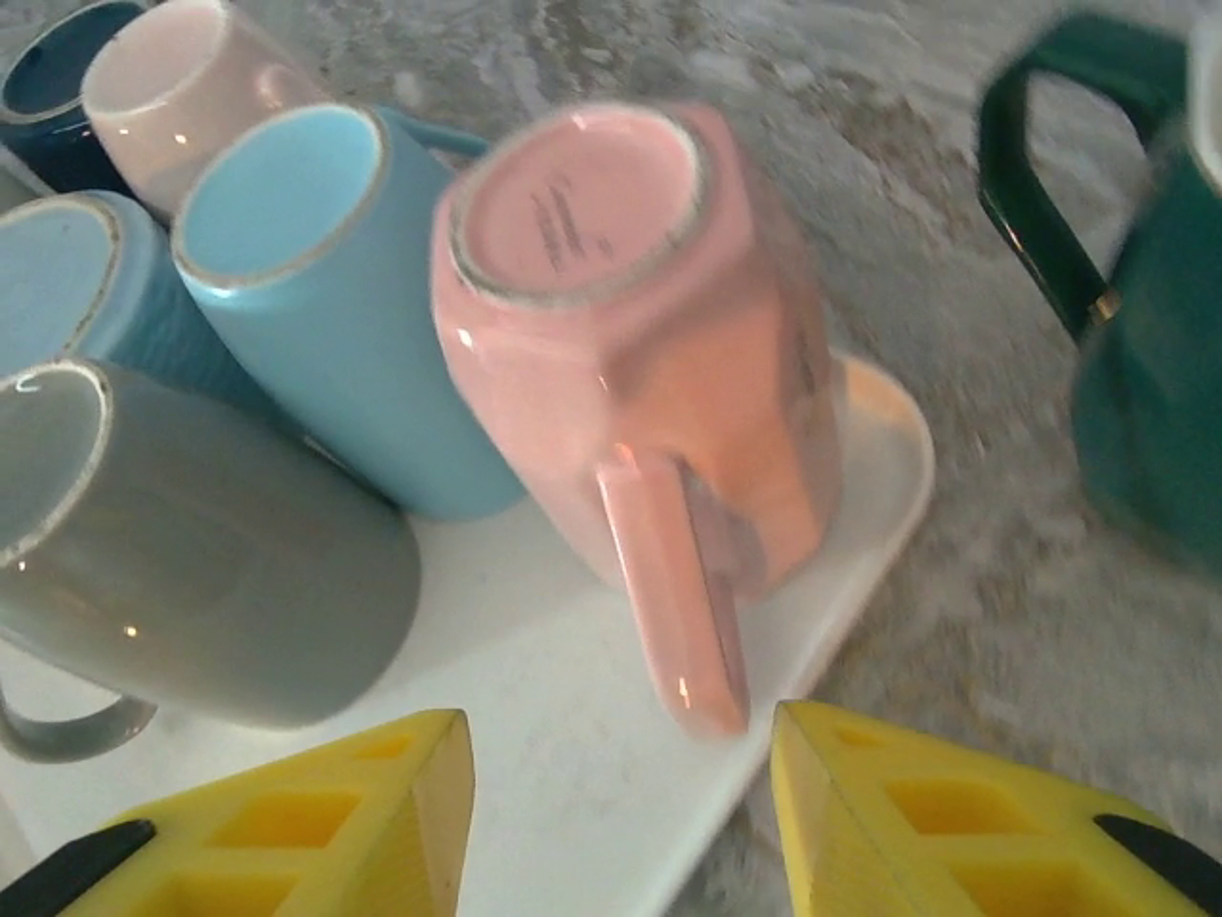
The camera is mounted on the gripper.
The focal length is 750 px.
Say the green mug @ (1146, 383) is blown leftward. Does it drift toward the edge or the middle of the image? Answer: the middle
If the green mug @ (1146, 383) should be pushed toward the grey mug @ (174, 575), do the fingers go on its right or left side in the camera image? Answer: right
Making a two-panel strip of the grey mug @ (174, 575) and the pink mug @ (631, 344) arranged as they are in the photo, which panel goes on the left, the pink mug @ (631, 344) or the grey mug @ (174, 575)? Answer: the grey mug
